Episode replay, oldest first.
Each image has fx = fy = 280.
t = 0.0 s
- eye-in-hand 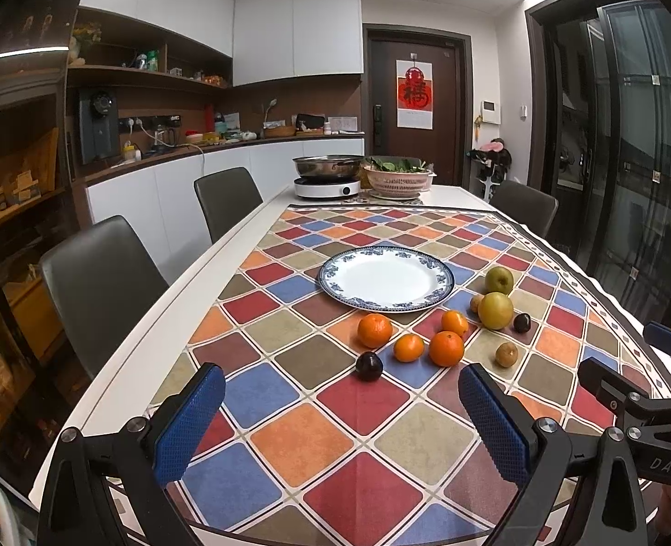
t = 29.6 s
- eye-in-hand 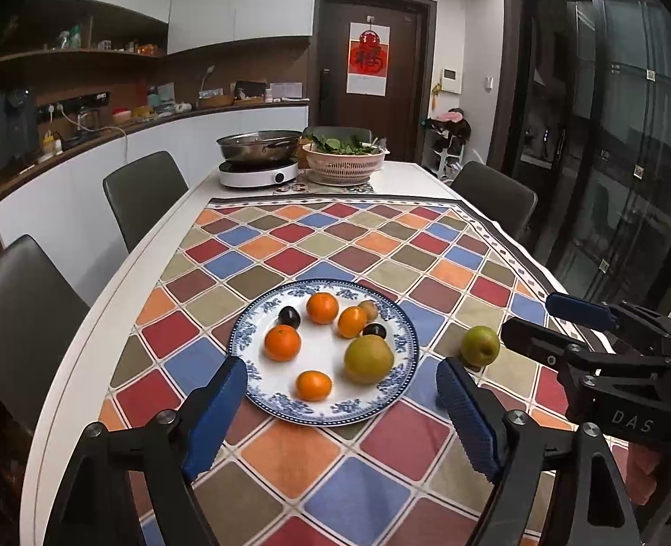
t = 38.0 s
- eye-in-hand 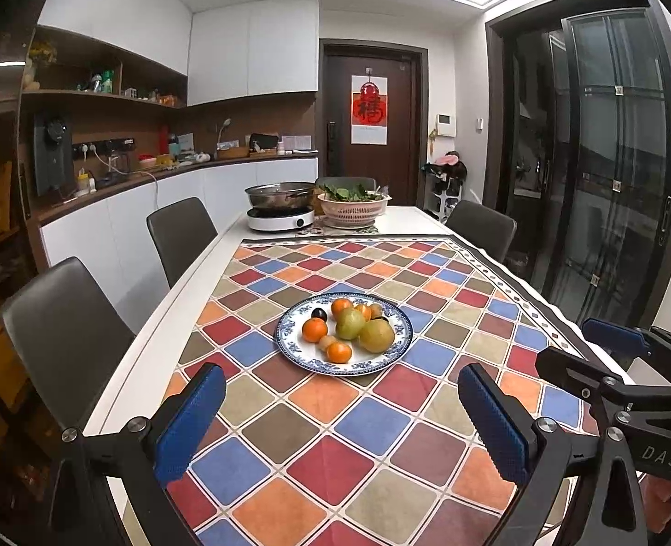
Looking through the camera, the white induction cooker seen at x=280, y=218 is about 0.93 meters away.
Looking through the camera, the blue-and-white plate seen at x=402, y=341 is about 0.42 meters away.
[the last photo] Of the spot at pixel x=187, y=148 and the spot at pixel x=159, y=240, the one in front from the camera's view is the spot at pixel x=159, y=240.
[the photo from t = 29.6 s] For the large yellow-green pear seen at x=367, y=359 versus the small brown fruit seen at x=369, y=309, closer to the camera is the large yellow-green pear.
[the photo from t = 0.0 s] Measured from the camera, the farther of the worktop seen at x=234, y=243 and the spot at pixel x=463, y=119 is the spot at pixel x=463, y=119.
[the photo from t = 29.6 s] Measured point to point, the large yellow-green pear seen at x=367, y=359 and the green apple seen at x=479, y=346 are 0.13 meters apart.
